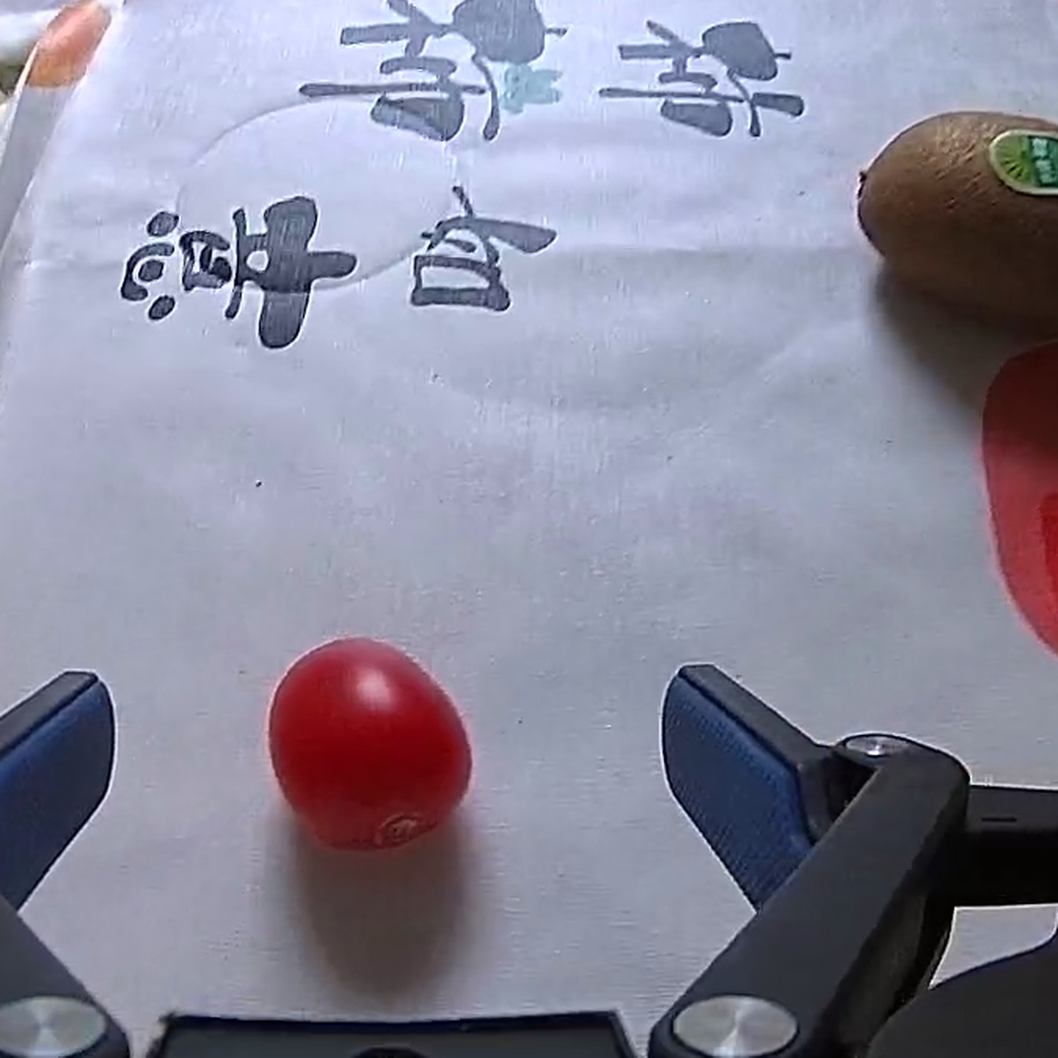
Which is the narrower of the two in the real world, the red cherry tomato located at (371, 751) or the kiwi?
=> red cherry tomato
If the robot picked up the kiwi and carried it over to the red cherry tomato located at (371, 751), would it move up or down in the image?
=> down
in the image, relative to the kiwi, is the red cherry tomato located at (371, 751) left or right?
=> left
